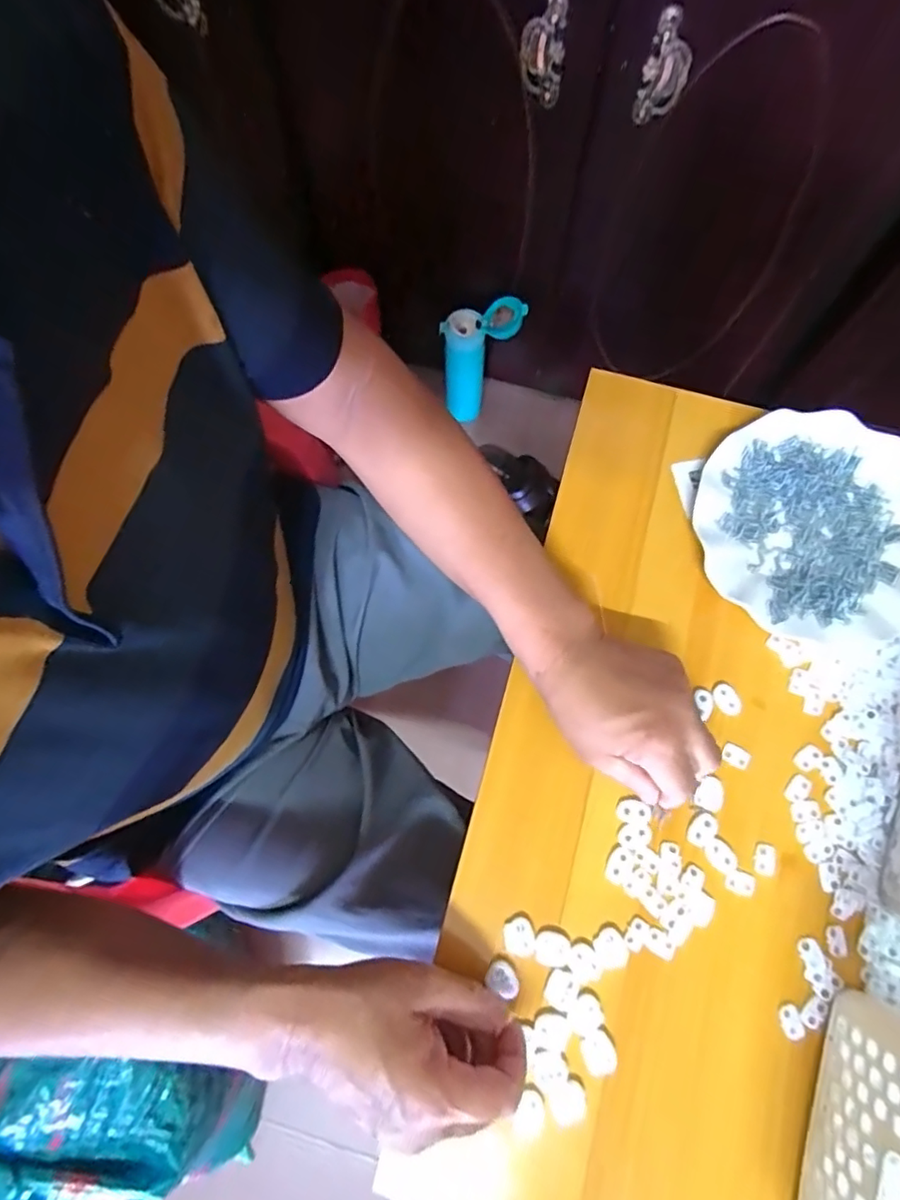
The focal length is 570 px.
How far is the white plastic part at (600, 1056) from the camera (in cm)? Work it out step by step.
Edge pixels: (589, 1032), (607, 1076)
Actual span ≈ 3.0 cm
Span in the image = √((607 - 589)² + (1076 - 1032)²) = 48 px
Depth = focal length × actual span / span in the image = 570 × 3.0 / 48 = 35.6 cm
